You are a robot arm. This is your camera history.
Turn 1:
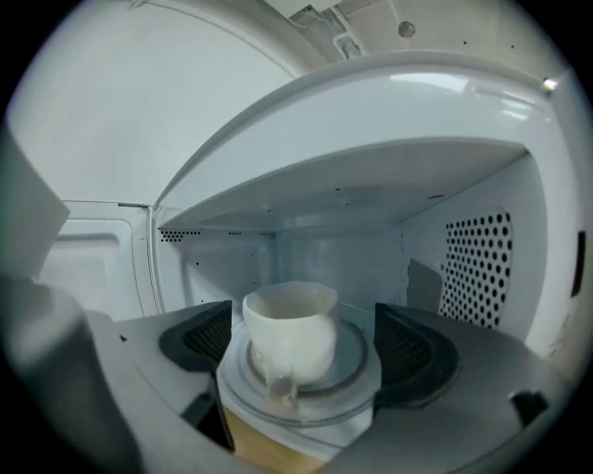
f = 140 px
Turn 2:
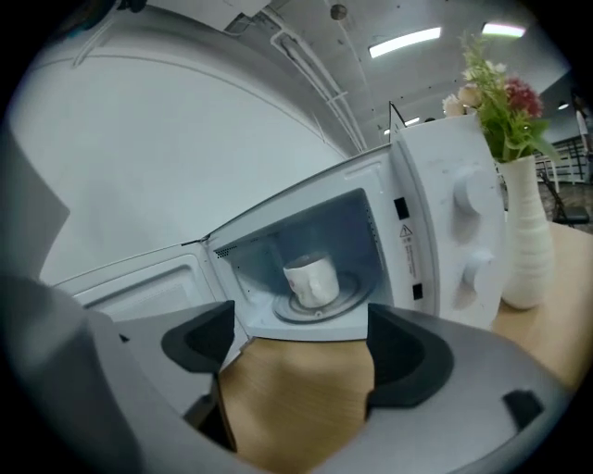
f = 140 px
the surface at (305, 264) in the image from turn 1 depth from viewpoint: 13.1 in
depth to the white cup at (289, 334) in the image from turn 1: 3.6 in
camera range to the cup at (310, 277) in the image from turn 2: 8.9 in
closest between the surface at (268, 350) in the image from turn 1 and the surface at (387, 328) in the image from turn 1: the surface at (387, 328) in the image from turn 1
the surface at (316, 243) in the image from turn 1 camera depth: 12.4 in
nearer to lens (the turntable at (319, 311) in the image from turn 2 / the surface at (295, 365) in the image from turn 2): the surface at (295, 365) in the image from turn 2
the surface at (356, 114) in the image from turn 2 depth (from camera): 117.5 in
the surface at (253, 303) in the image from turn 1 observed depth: 5.3 in
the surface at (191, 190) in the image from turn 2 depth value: 16.4 in
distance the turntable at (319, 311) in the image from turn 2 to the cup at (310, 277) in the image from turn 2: 3.1 in
